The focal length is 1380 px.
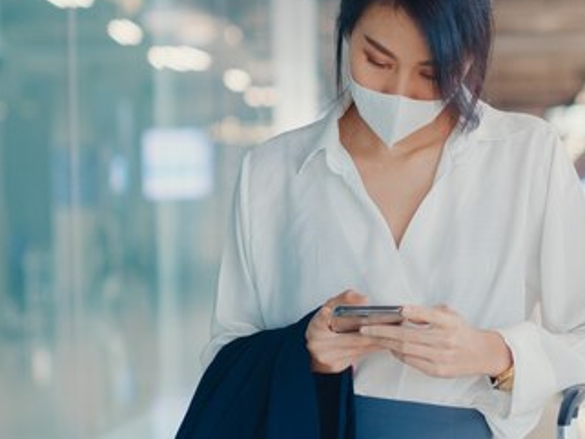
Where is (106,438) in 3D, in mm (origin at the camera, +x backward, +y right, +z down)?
(-5958, -790, 932)

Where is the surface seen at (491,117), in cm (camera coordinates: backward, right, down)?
(-155, 23, -12)

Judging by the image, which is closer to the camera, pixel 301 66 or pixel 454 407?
pixel 454 407

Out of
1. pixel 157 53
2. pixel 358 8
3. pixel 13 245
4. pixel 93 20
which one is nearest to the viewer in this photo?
pixel 358 8

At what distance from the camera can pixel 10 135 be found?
470cm

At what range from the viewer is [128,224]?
6.32 metres

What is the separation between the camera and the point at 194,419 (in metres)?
1.51

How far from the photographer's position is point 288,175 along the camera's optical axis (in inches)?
63.0

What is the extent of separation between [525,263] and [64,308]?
392cm

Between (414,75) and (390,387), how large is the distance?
1.13 feet

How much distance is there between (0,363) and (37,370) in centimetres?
30

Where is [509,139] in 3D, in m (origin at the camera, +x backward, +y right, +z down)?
(-1.54, 0.24, -0.09)

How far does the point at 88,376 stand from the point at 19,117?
4.43ft

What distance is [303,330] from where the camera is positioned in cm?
145

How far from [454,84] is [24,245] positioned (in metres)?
3.51

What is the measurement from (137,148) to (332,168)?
5076mm

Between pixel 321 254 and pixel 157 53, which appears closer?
pixel 321 254

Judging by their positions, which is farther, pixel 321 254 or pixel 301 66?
pixel 301 66

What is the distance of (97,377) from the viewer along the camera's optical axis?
19.3 ft

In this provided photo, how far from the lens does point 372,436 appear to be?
152cm

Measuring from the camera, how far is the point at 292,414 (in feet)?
4.74

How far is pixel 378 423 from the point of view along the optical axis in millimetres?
1517

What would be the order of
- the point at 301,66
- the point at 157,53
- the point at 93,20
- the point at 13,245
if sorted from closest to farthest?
the point at 13,245 → the point at 93,20 → the point at 157,53 → the point at 301,66
